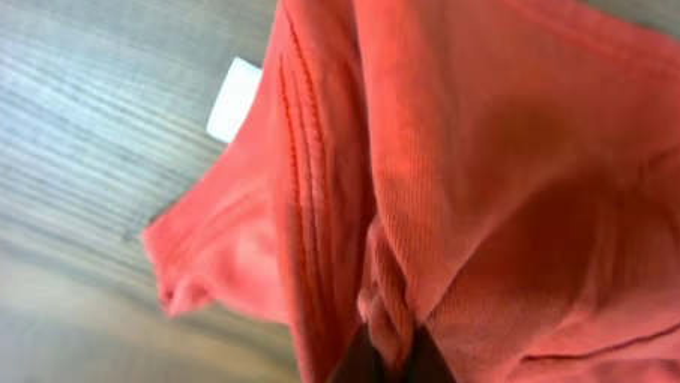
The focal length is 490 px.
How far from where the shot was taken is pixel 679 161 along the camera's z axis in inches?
8.03

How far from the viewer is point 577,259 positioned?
209 mm

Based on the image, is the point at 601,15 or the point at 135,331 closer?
the point at 601,15

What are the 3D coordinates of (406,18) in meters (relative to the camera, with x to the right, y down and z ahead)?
(0.022, -0.058, 0.160)

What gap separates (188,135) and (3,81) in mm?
77

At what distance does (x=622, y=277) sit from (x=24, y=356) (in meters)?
0.34

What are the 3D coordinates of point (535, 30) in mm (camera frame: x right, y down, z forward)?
(77, -63, 183)

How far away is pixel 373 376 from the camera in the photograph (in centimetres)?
7.2

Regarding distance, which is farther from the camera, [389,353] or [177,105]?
[177,105]

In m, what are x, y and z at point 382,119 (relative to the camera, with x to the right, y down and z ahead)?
(0.014, -0.024, 0.160)

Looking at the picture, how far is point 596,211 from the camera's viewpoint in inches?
8.22

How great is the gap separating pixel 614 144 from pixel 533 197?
0.146 feet

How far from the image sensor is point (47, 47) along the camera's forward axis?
0.686 feet

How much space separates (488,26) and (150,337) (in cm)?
25.1

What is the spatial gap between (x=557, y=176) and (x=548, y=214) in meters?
0.02

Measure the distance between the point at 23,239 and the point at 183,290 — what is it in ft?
0.30

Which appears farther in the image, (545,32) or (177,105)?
(177,105)

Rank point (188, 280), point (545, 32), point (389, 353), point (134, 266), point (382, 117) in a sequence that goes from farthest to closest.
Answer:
point (134, 266), point (188, 280), point (545, 32), point (382, 117), point (389, 353)

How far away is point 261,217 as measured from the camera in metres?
0.21

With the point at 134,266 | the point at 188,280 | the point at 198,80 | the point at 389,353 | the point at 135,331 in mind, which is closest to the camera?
the point at 389,353

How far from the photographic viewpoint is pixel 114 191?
9.61 inches

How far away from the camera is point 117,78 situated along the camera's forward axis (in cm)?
21.3

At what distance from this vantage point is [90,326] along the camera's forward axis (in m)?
0.30
